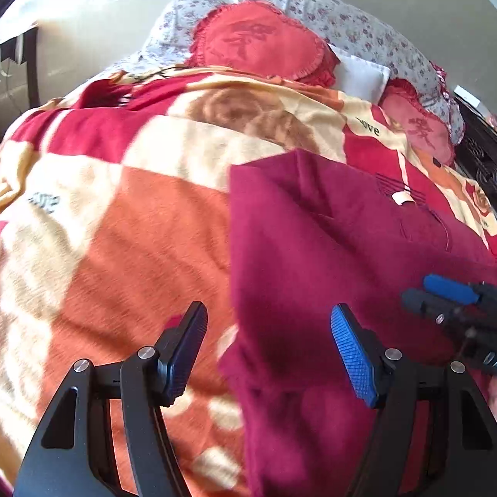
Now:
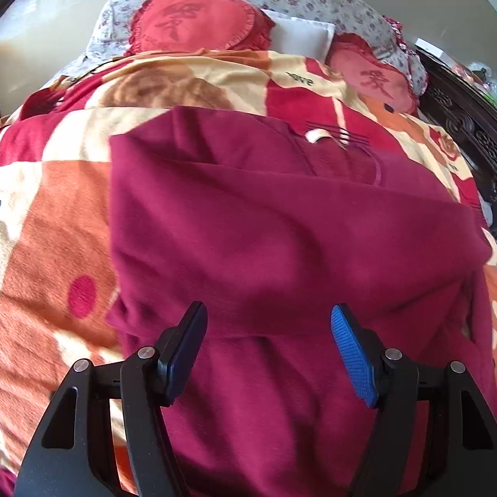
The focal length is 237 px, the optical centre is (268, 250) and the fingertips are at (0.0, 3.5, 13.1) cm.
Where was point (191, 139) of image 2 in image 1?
[313, 187]
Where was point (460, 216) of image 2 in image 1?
out of view
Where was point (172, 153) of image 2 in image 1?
[300, 199]
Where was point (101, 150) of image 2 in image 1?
[207, 173]
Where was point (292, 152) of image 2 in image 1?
[391, 214]
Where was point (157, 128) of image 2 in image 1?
[282, 169]
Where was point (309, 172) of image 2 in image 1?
[402, 234]
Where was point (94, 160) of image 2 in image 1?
[198, 183]
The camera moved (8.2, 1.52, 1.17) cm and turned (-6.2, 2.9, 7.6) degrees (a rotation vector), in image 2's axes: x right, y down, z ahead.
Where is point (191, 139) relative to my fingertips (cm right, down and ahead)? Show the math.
Match in image 1: (313, 187)
Lens distortion: too large to triangulate
Estimated depth ≈ 16.7 cm
Right of the camera ≈ -6.1 cm
Down from the camera ≈ -8.8 cm
From the fingertips = (right, down, depth) - fingertips = (-6.1, -8.8, 16.7) - (0.0, 3.5, 13.1) = (-6.1, -12.3, 3.6) cm
If I closed now, would that point be between the fingertips? no
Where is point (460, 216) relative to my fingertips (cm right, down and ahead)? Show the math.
Match in image 1: out of view, so can't triangulate
Estimated depth ≈ 21.6 cm
Right of the camera ≈ 23.2 cm
Down from the camera ≈ -4.1 cm
From the fingertips = (right, down, depth) - fingertips = (23.2, -4.1, 21.6) - (0.0, 3.5, 13.1) = (23.2, -7.6, 8.5) cm
If I closed now, would that point be between the fingertips? no
